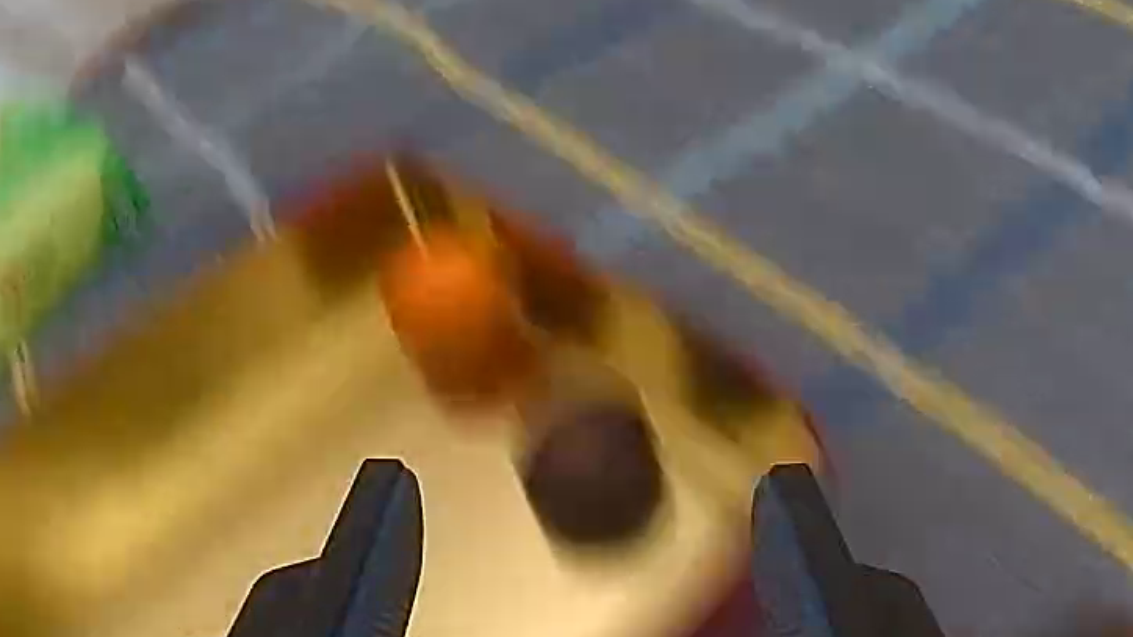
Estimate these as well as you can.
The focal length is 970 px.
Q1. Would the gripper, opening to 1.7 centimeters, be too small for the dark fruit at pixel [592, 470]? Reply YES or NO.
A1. YES

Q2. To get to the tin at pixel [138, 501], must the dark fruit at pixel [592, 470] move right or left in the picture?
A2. left

